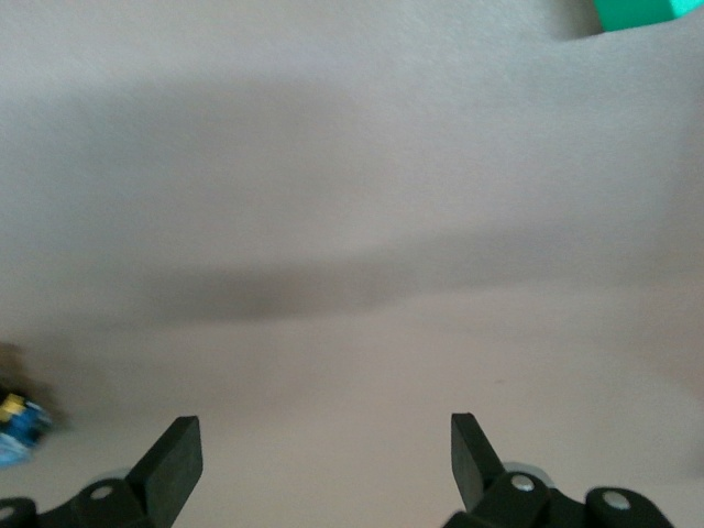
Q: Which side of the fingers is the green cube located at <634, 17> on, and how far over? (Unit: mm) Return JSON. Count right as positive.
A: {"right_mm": 135}
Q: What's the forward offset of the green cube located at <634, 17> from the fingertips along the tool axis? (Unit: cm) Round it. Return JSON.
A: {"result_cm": 4}
